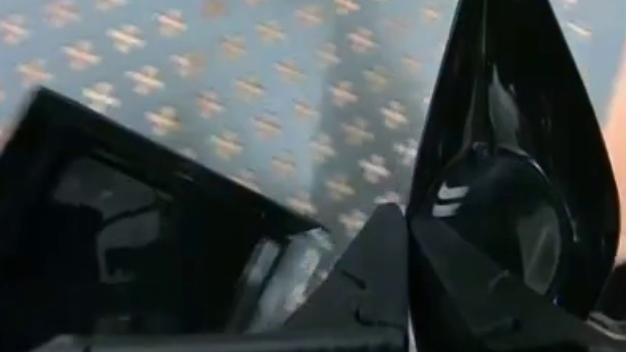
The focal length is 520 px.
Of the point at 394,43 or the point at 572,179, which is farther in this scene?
the point at 394,43

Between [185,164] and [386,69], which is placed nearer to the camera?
[185,164]

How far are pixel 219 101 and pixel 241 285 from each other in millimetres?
47

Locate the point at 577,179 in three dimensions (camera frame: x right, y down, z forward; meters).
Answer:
(0.062, 0.001, 0.115)

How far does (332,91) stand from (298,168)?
0.075 ft

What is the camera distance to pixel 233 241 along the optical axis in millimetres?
121

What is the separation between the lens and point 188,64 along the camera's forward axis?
134 mm

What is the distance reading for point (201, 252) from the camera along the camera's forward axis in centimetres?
12.0

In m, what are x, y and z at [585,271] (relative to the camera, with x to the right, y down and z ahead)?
(0.066, 0.023, 0.120)

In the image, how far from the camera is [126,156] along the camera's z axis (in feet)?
0.370

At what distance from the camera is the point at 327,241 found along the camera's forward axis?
137 mm

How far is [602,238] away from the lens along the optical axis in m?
0.118

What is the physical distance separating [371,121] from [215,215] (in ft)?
0.166

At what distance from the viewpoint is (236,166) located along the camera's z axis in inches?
5.38

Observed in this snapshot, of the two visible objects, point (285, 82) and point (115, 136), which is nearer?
point (115, 136)

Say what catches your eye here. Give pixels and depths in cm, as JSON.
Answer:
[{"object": "glossy black teardrop plate", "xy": [510, 152], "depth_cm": 11.4}]

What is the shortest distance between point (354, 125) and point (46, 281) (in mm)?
80

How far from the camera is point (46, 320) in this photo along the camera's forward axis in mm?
113
